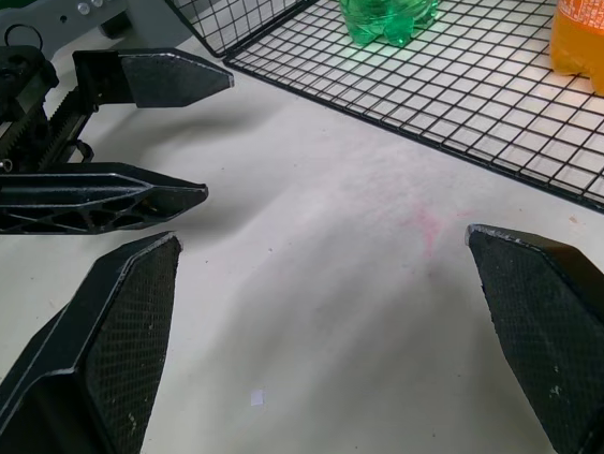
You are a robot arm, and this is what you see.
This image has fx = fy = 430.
Need to know the nearer one: the spot at pixel (424, 32) or the spot at pixel (196, 309).

spot at pixel (196, 309)

Need to know the nearer one: the spot at pixel (211, 81) or the spot at pixel (426, 237).

spot at pixel (426, 237)

Need to know the nearer one: the spot at pixel (484, 58) or the spot at pixel (337, 390).

spot at pixel (337, 390)

So is the spot at pixel (511, 11) further from the camera than 20 inches, would you say?

Nope

What is the direct line distance between the spot at pixel (196, 309) and the spot at pixel (337, 390)? [inches] Just the number.

2.7

Can you estimate how far the spot at pixel (511, 11) is from the spot at pixel (424, 32)? [inches] Just the number.

2.1

